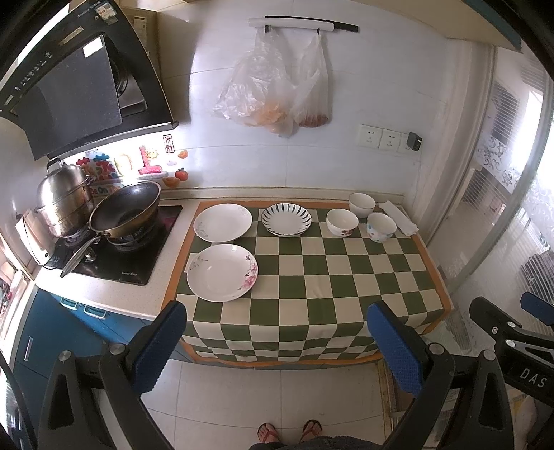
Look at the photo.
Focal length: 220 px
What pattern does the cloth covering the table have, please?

Green and white checks

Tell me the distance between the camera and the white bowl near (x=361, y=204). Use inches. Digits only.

34.2

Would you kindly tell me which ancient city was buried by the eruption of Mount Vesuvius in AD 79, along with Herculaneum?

The Roman city of Pompeii was buried by that eruption.

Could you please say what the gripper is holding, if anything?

Nothing; it's empty.

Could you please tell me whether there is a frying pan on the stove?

Yes, there is.

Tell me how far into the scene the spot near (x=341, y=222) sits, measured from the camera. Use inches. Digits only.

31.4

